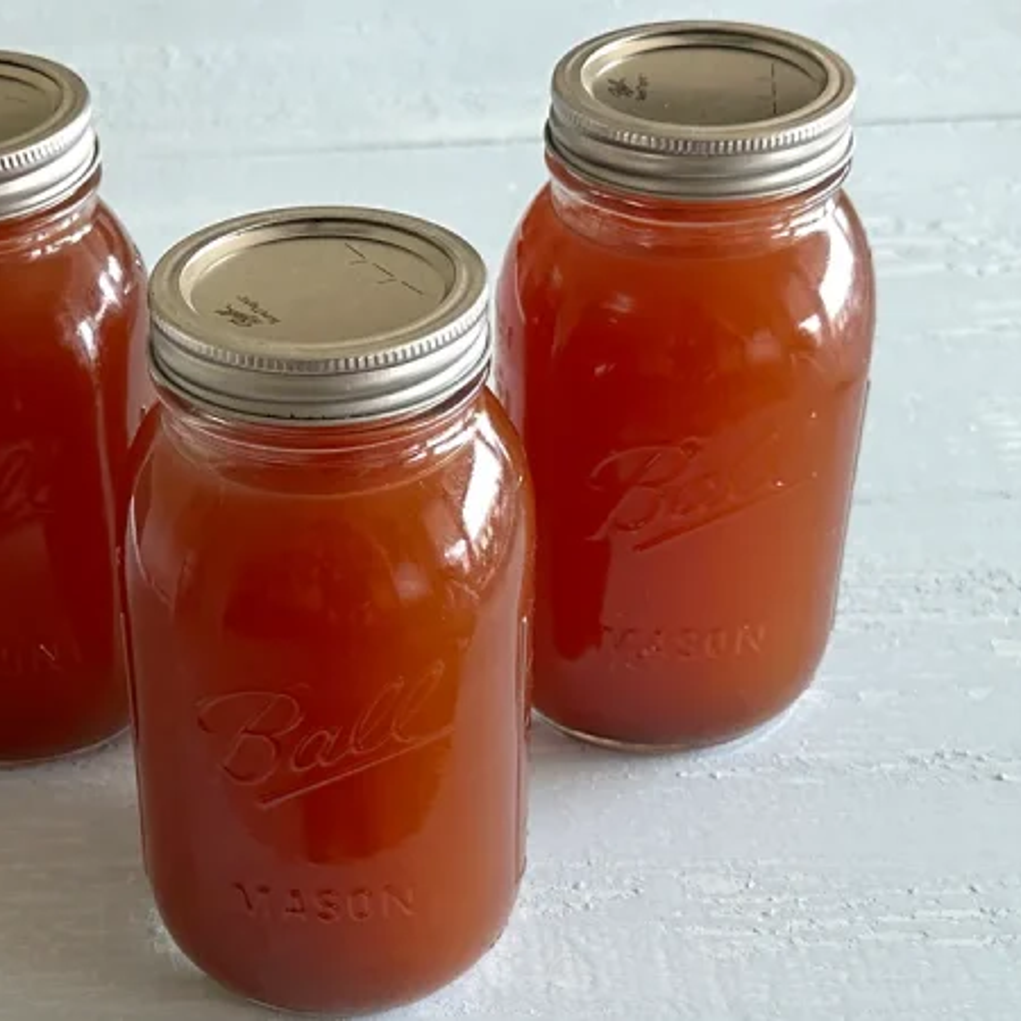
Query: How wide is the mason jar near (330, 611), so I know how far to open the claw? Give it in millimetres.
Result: 100 millimetres.
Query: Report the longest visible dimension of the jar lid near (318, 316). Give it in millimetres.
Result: 82 millimetres.
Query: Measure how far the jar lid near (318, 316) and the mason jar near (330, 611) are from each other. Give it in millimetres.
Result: 73 millimetres.
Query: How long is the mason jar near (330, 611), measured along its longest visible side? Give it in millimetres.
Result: 204 millimetres.
